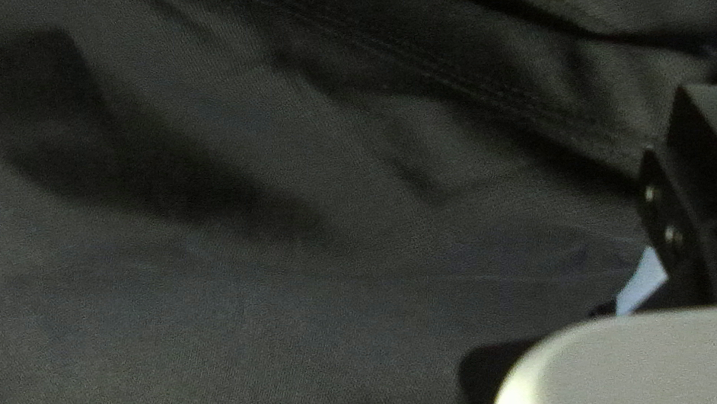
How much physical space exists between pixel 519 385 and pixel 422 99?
143mm

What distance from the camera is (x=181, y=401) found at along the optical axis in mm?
251

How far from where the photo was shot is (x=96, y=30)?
0.737 feet

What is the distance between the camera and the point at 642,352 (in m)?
0.07

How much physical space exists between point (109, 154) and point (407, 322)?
0.10m

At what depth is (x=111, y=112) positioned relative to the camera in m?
0.23

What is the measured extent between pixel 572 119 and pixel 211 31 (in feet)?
0.33

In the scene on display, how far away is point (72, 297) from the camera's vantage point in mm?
250

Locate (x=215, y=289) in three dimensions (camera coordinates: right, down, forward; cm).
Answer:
(-4.2, 2.5, 24.1)

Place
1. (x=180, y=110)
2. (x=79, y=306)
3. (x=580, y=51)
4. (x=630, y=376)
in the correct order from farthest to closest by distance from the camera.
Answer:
(x=79, y=306) > (x=180, y=110) > (x=580, y=51) > (x=630, y=376)

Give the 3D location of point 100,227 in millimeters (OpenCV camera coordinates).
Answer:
(-75, 7, 238)

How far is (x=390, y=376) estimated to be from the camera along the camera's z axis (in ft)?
0.78

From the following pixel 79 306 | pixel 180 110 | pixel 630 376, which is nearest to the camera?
pixel 630 376

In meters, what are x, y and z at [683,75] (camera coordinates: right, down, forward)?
(0.082, -0.032, 0.196)

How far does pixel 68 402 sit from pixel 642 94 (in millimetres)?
193

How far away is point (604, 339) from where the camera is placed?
7.6 cm

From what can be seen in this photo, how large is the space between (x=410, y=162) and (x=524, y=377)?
0.14 meters

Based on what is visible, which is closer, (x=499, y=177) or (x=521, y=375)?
(x=521, y=375)

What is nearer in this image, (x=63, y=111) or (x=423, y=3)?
(x=423, y=3)

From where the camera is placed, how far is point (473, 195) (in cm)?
21.5

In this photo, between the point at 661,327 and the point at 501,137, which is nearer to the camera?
the point at 661,327

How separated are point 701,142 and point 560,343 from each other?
7.1cm

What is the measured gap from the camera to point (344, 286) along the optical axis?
0.23 m
